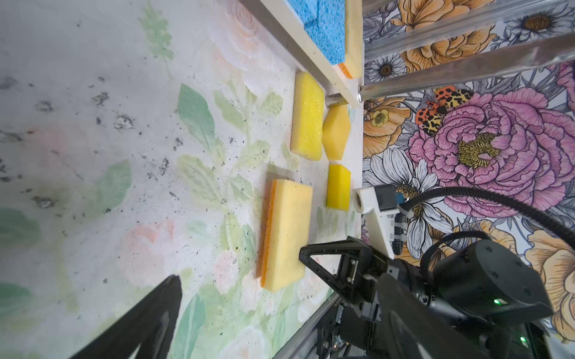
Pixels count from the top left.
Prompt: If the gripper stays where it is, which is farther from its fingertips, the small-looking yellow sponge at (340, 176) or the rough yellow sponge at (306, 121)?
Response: The small-looking yellow sponge.

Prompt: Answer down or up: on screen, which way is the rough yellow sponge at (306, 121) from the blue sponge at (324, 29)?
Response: Down.

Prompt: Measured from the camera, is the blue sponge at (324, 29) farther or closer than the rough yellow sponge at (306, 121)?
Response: Closer.

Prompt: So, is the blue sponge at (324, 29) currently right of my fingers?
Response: Yes.

